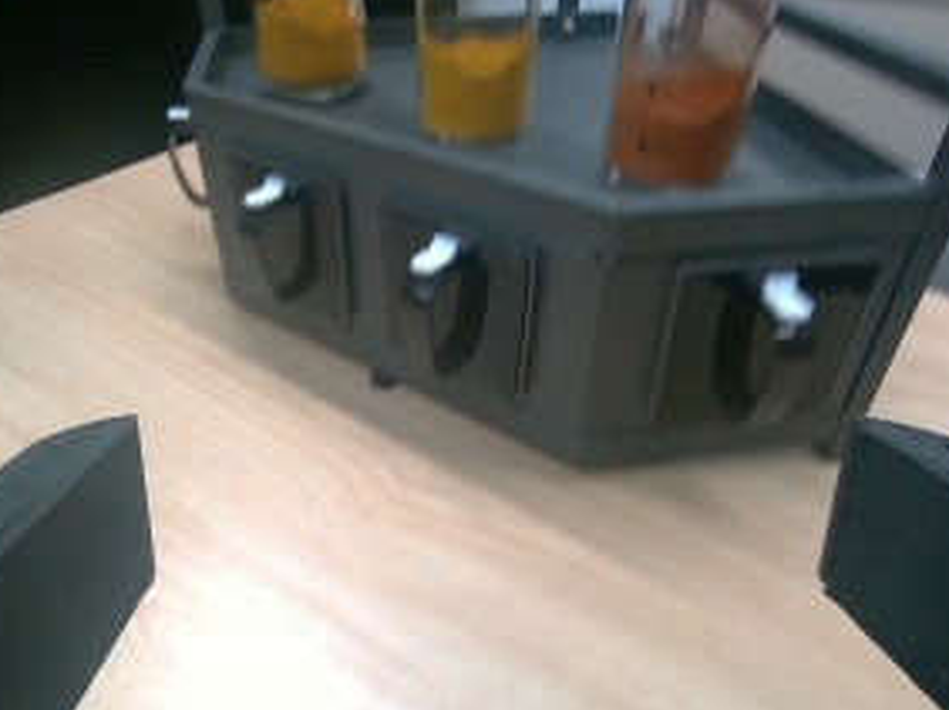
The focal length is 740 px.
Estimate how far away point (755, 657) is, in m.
0.275
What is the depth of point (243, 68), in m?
0.459
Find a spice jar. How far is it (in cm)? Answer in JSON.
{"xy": [318, 42], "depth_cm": 39.8}
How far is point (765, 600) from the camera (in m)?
0.295
